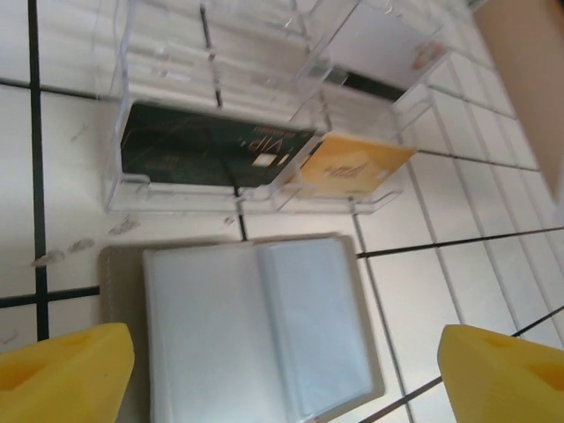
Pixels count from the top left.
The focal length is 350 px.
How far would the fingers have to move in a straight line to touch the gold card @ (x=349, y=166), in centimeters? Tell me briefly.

Measured from the fingertips, the gold card @ (x=349, y=166) is 15.4 cm away.

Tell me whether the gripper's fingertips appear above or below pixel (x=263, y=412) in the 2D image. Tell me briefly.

The gripper's fingertips appear above pixel (x=263, y=412) in the 2D image.

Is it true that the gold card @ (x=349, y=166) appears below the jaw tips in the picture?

No.

